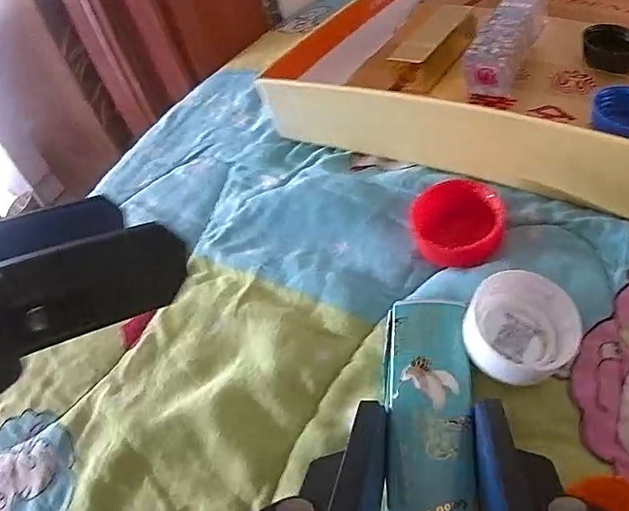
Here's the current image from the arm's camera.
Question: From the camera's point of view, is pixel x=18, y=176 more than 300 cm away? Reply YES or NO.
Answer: NO

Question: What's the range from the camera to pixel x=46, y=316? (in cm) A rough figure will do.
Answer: 8 cm from the camera.

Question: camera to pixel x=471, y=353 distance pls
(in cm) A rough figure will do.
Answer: Around 12 cm.

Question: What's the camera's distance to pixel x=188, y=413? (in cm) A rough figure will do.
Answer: Looks like 15 cm.

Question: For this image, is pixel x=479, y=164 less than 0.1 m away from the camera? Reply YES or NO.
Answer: NO

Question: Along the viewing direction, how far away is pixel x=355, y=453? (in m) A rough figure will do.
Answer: Its depth is about 0.10 m.

